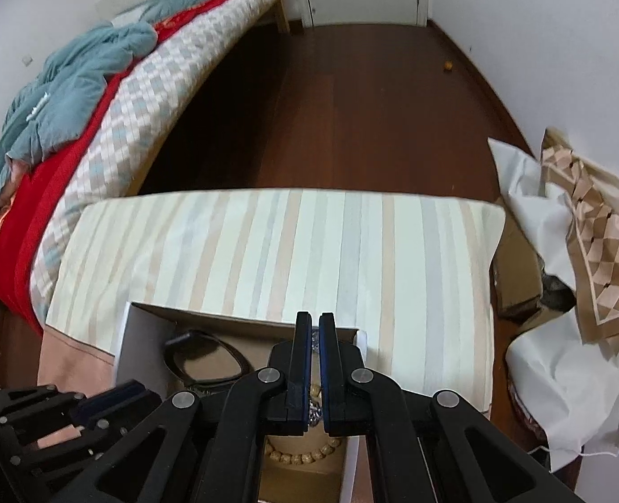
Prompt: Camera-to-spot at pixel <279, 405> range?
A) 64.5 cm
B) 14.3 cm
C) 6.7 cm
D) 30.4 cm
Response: C

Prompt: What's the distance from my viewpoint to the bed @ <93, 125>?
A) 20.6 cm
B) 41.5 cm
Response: B

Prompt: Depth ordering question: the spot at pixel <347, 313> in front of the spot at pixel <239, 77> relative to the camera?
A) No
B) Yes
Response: B

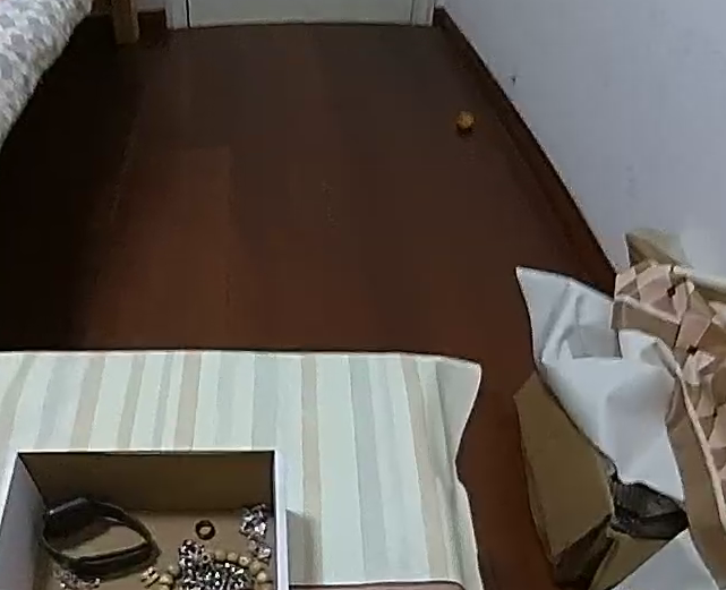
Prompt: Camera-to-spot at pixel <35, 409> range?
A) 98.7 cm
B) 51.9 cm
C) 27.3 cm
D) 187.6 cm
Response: B

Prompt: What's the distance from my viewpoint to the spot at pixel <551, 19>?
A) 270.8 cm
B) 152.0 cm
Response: B

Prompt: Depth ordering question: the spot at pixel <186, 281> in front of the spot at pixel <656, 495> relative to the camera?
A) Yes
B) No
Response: B

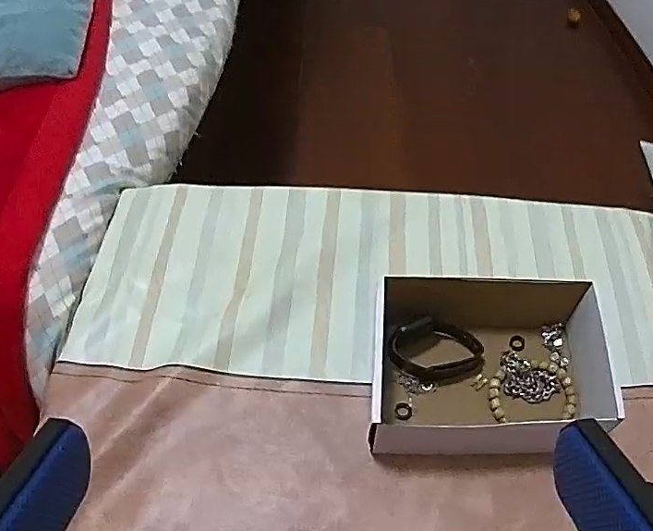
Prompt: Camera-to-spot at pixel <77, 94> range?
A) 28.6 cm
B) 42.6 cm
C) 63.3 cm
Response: C

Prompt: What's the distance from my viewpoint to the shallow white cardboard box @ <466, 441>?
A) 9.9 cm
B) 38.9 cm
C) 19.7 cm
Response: B

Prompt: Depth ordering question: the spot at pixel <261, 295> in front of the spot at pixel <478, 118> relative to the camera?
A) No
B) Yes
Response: B

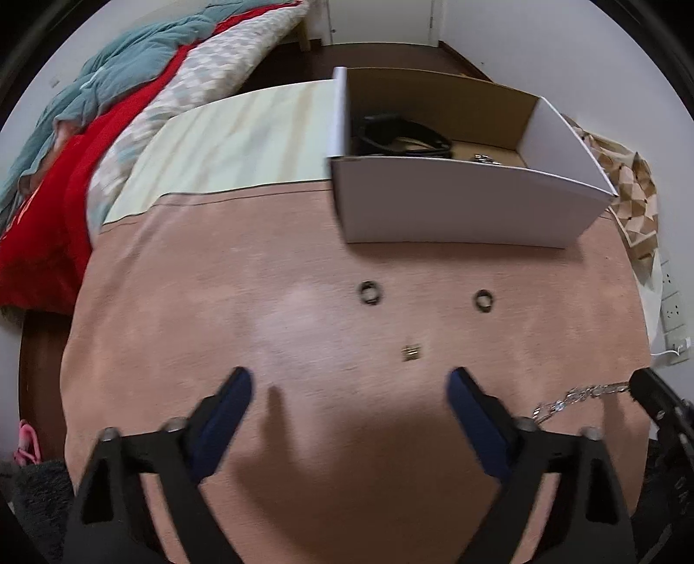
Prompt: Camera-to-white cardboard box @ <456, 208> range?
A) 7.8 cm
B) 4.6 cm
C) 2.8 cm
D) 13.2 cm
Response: D

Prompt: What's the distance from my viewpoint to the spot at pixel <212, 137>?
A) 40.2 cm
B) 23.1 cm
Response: B

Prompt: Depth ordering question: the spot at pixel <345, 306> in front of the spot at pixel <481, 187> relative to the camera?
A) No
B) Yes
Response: A

